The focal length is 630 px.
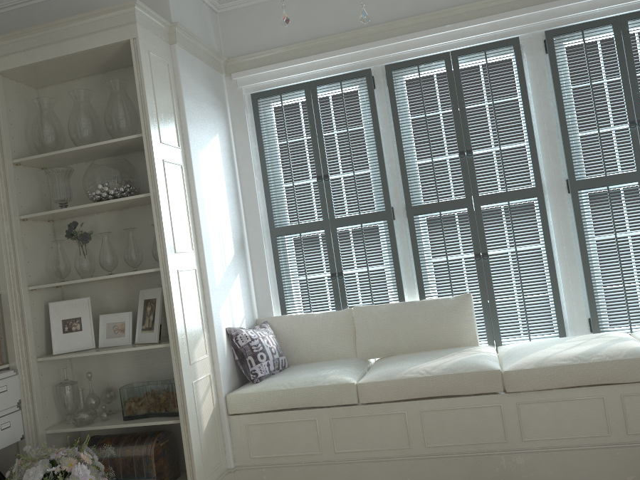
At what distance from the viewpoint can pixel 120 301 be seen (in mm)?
3796

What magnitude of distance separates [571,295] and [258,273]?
81.3 inches

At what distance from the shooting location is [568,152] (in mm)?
3963

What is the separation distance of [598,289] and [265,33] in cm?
278

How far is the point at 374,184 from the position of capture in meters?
4.31

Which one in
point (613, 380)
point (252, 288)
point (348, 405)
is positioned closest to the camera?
point (613, 380)

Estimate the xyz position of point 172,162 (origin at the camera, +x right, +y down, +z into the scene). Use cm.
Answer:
(-83, -43, 352)

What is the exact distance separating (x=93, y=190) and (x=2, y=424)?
4.32 feet

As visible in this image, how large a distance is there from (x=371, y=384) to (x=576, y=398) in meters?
1.05

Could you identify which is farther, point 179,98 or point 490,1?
point 490,1

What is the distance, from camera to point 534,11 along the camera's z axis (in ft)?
13.1

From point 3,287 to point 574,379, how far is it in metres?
3.09

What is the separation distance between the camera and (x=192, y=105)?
3834 millimetres

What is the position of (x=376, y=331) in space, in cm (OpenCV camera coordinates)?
(37, 59, 410)

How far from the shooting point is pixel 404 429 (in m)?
3.46

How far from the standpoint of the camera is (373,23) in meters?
4.26

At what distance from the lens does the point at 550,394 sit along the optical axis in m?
3.29

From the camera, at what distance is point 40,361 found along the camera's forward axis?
3.61 m

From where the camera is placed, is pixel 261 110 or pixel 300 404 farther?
pixel 261 110

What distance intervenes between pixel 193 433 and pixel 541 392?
1822 millimetres

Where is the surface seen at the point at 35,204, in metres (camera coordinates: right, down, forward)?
(-1.71, -0.21, 3.76)

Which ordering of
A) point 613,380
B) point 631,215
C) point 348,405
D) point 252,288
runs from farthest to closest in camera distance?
point 252,288, point 631,215, point 348,405, point 613,380

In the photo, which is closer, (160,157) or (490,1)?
(160,157)
